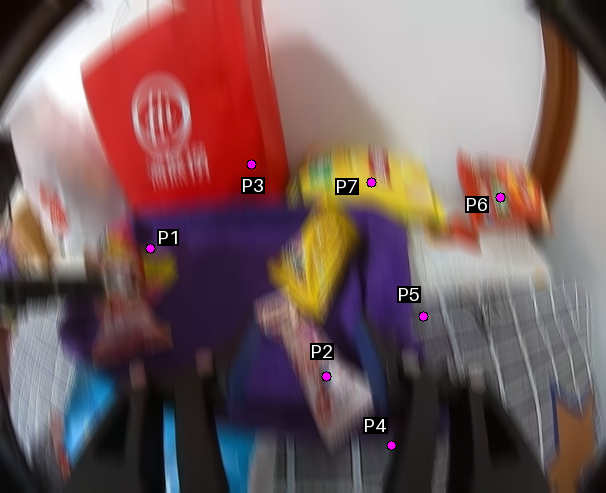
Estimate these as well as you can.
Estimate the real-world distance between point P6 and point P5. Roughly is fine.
About 23 cm.
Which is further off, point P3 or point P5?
Point P3.
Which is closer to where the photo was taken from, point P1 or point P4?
Point P4.
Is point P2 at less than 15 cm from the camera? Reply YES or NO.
YES.
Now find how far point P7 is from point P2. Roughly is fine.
About 21 cm.
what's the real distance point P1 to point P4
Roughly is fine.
About 33 cm.
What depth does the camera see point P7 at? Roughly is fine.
About 25 cm.
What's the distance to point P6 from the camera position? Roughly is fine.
About 23 cm.
